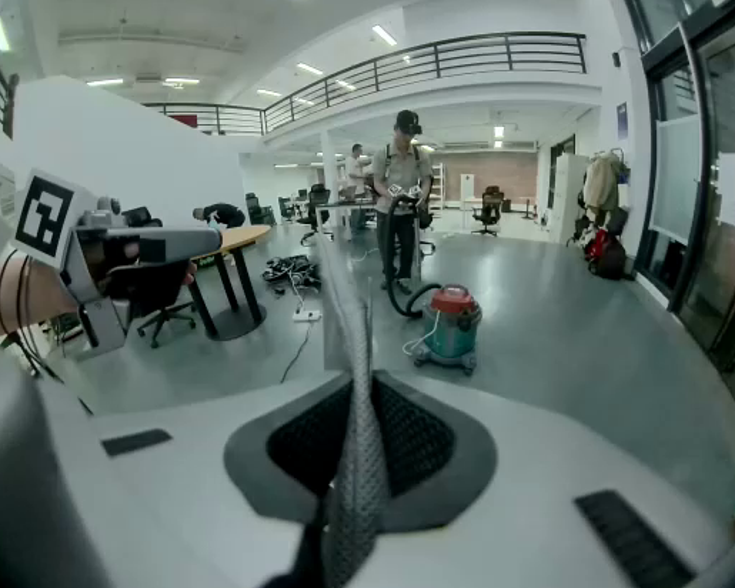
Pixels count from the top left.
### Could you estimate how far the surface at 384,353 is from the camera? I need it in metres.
1.39 m.

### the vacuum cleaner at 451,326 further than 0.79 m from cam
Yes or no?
Yes.

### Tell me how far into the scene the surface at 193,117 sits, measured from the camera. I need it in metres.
3.42 m.

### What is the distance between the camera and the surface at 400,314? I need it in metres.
1.74 m.

